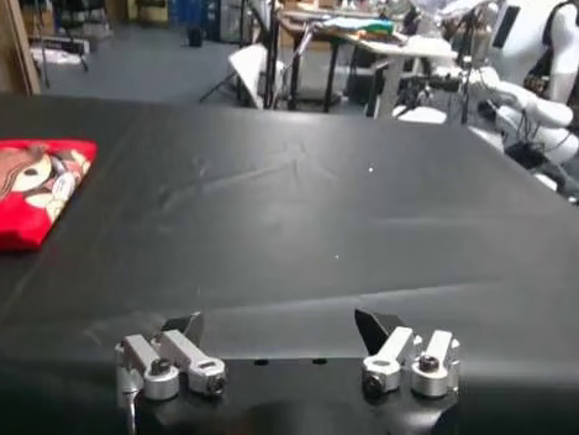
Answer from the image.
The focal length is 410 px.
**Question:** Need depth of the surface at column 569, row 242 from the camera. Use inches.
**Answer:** roughly 18.1 in

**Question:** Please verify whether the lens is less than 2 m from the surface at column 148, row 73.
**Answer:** no

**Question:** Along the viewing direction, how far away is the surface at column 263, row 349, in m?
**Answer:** roughly 0.289 m

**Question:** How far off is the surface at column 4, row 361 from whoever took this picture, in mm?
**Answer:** roughly 250 mm

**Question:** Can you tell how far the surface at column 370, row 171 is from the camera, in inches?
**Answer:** roughly 22.5 in

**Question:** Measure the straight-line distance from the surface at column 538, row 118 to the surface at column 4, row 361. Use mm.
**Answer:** roughly 1804 mm

